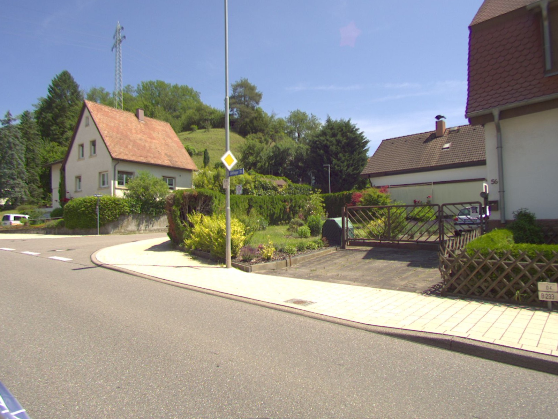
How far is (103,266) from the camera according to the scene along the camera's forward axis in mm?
9718

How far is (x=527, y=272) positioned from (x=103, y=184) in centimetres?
3019

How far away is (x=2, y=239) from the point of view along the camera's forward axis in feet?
74.5

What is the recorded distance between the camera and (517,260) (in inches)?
216

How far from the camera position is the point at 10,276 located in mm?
8636

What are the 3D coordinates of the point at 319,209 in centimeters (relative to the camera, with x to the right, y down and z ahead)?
(262, 1, 2242)

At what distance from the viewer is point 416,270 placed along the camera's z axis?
27.0ft

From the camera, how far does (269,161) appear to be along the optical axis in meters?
45.2

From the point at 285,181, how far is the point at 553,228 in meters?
31.5

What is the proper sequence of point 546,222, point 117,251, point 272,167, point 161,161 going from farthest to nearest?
point 272,167 → point 161,161 → point 117,251 → point 546,222

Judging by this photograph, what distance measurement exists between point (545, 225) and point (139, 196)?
25177mm

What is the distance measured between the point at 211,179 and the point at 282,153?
1565 centimetres

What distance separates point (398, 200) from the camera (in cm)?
2553

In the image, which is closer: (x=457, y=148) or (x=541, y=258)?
(x=541, y=258)

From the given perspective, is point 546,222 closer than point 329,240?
Yes

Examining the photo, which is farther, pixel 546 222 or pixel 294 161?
pixel 294 161

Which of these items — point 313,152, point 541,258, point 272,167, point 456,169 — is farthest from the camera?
point 272,167

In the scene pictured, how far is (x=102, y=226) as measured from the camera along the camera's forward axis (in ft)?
81.8

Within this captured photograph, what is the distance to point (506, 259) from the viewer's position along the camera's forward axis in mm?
5536

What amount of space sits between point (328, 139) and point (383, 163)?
1281 centimetres

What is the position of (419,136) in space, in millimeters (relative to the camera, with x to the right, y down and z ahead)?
(12596, -6386, 31813)

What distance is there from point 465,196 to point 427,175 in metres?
4.68

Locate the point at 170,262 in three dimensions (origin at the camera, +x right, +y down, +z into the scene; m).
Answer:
(-3.30, 1.57, 10.46)
